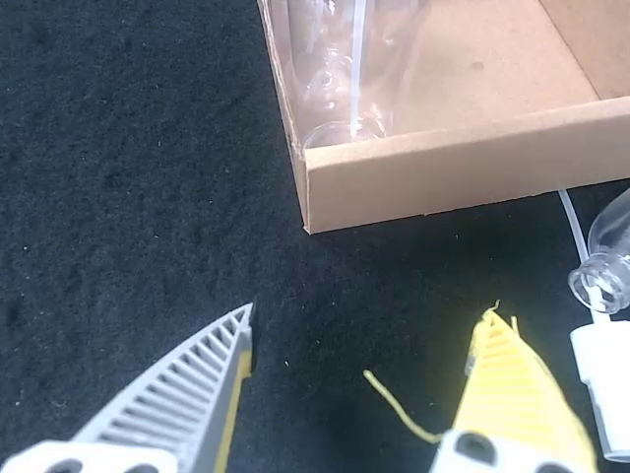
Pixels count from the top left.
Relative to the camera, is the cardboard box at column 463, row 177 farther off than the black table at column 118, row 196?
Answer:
No.
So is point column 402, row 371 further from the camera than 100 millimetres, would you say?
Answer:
Yes.
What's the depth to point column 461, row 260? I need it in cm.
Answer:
18.1
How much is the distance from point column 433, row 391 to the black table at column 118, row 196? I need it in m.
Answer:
0.150
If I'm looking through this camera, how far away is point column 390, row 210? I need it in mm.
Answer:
179
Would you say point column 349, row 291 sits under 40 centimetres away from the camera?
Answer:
Yes.
